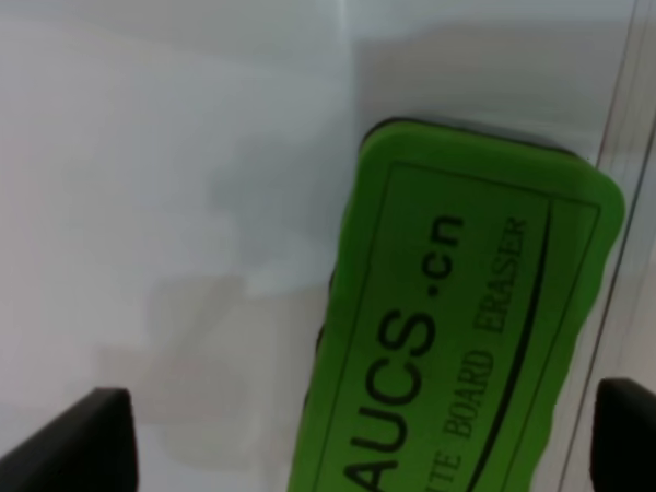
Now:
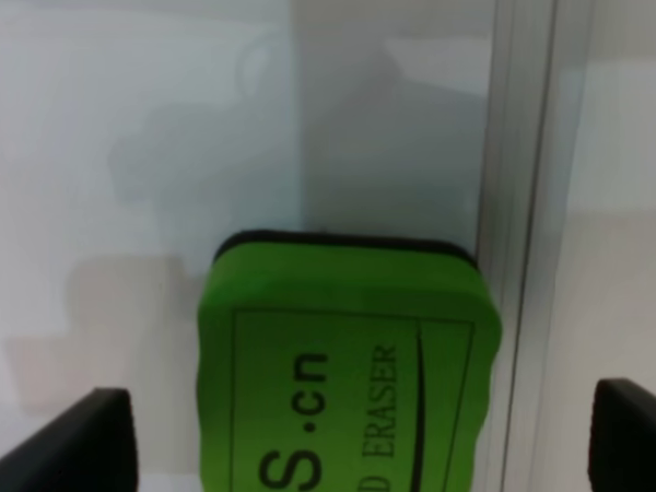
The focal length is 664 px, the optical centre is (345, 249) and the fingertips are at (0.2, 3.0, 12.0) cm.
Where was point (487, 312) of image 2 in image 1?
[614, 196]
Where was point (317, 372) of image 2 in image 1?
[452, 235]
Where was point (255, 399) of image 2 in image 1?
[390, 255]
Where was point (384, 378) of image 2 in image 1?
[510, 251]
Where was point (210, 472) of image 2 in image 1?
[334, 323]
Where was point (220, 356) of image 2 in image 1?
[369, 207]
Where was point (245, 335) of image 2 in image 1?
[396, 189]
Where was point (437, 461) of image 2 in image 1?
[541, 344]
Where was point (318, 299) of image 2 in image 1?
[466, 164]
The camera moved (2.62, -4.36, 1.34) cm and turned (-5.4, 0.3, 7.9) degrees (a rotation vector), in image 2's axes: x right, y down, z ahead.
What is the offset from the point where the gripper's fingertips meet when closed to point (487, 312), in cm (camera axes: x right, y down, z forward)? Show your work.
Match in image 1: (614, 196)
Lens distortion: small
Without the rotation = (614, 196) rotated by (5.4, -0.3, -7.9) degrees = (600, 96)
Disparity in y = 96 - 312 = -216 px
Pixels from centre = 96 - 249 = -153 px
Depth = (focal length × move down - pixels from centre × move ahead) / disparity = (664 × (-4.36) - (-153) × 1.34) / (-216) = (-2895.04 - (-205.02)) / (-216) = -2690.02 / (-216) = 12.5 cm
Right of the camera = (x - centre x) × depth / focal length = (487 - 345) × 12.5 / 664 = 2.7 cm
Down from the camera = (y - centre y) × depth / focal length = (312 - 249) × 12.5 / 664 = 1.2 cm
Offset = (right, down, depth) - fingertips = (2.7, 1.2, 12.5) - (0.2, 3.0, 12.0) = (2.5, -1.8, 0.5) cm
Is that point where the fingertips would close? maybe
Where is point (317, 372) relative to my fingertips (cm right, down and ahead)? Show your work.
Match in image 1: (452, 235)
Lens distortion: small
Without the rotation = (452, 235) rotated by (5.4, -0.3, -7.9) degrees = (442, 158)
Disparity in y = 158 - 372 = -214 px
Pixels from centre = 158 - 249 = -91 px
Depth = (focal length × move down - pixels from centre × move ahead) / disparity = (664 × (-4.36) - (-91) × 1.34) / (-214) = (-2895.04 - (-121.94)) / (-214) = -2773.1 / (-214) = 13.0 cm
Right of the camera = (x - centre x) × depth / focal length = (317 - 345) × 13.0 / 664 = -0.5 cm
Down from the camera = (y - centre y) × depth / focal length = (372 - 249) × 13.0 / 664 = 2.4 cm
Offset = (right, down, depth) - fingertips = (-0.5, 2.4, 13.0) - (0.2, 3.0, 12.0) = (-0.7, -0.6, 1.0) cm
Is that point where the fingertips would close? maybe
